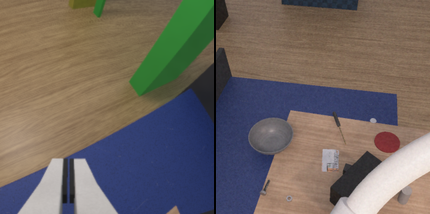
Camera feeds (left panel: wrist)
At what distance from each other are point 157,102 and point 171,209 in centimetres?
113.9

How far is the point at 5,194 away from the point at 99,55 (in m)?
1.339

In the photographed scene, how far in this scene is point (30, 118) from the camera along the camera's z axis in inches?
41.11

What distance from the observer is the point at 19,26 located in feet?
4.479

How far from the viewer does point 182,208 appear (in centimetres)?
35.9

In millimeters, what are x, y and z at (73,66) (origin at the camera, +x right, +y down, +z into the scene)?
(-243, -303, 1327)

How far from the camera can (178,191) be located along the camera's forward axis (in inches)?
14.76

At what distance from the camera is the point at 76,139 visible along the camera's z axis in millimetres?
1081

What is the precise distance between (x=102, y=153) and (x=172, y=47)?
84.9cm

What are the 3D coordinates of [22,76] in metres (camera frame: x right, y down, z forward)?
(-0.576, -0.219, 1.157)

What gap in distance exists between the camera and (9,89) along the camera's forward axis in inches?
42.65

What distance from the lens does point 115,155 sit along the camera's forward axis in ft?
1.202

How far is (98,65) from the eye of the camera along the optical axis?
140.5cm

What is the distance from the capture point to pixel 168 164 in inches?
15.66

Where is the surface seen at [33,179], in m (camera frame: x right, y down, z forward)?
(-0.129, 0.132, 0.292)
